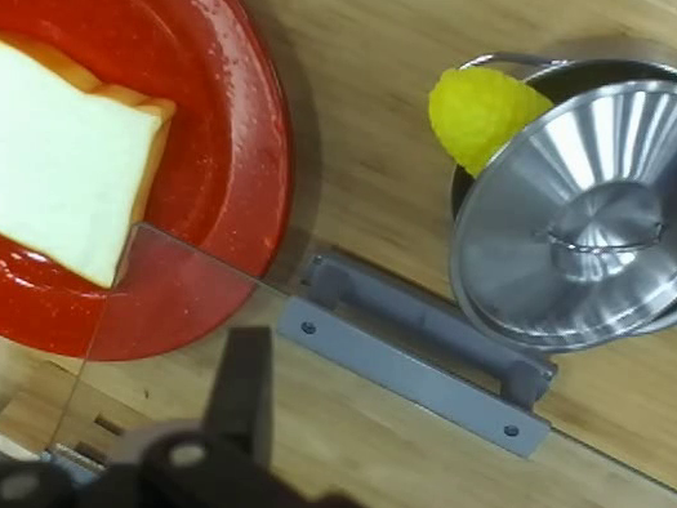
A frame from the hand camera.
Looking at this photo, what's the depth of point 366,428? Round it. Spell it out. Fifty-four centimetres.
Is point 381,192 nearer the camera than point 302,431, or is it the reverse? Point 381,192.
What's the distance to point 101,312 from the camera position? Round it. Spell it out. Fifty-one centimetres.
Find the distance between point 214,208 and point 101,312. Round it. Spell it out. Nine centimetres.
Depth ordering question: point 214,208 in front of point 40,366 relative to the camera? Yes.
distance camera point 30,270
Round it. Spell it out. Fifty-one centimetres.
